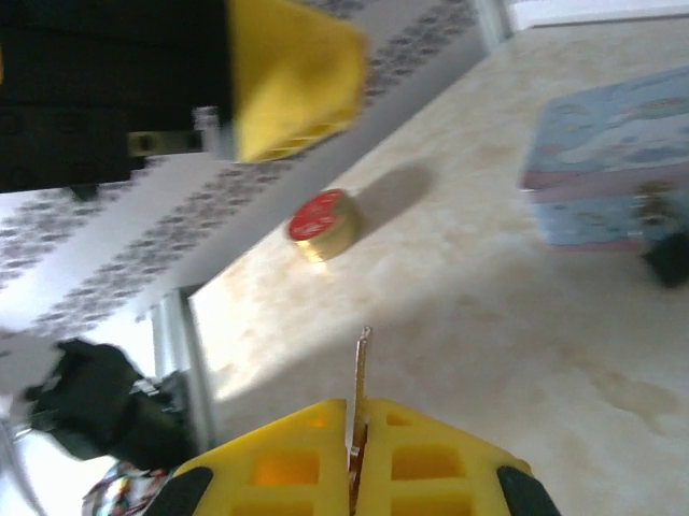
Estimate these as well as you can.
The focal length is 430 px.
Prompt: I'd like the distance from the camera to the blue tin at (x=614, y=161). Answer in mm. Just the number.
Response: 303

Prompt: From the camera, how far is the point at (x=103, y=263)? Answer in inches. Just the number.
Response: 25.6

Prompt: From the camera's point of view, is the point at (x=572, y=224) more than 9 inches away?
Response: yes

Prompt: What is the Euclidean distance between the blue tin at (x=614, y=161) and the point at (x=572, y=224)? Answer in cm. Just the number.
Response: 5.5

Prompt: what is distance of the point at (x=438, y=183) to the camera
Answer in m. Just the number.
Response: 0.529

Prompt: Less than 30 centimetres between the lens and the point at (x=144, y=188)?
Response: no

